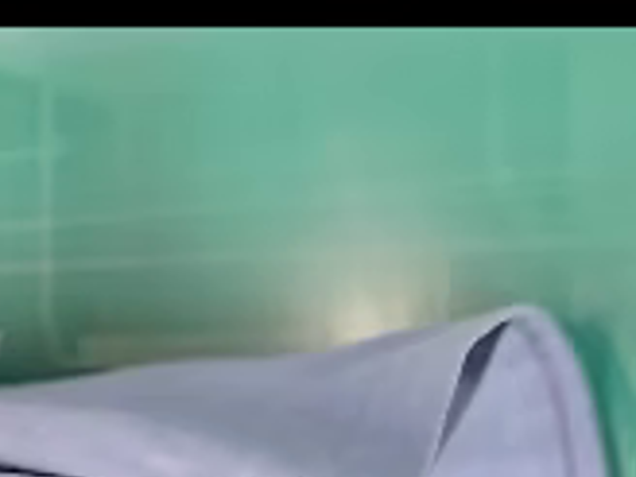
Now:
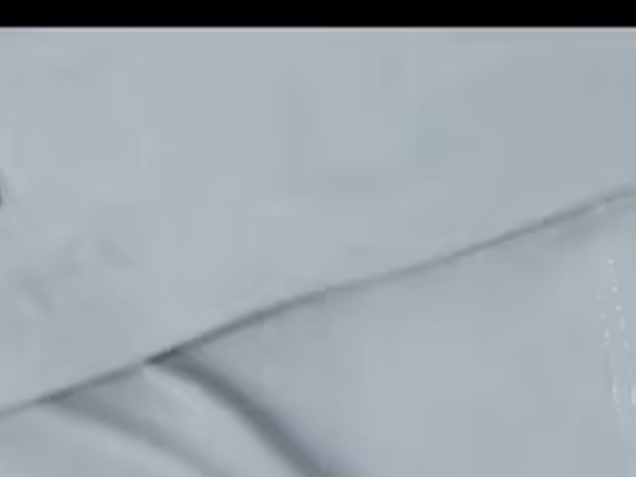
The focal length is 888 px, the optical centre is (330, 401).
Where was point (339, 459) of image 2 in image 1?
out of view
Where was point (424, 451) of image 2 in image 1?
out of view
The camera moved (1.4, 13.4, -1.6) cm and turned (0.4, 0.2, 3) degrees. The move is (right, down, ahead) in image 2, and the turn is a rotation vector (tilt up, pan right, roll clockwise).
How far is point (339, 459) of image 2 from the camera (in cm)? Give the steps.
Same point in image 1: out of view, so can't triangulate
Estimated depth ≈ 36.8 cm
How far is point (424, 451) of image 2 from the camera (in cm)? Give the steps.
Same point in image 1: out of view, so can't triangulate
Estimated depth ≈ 35.5 cm
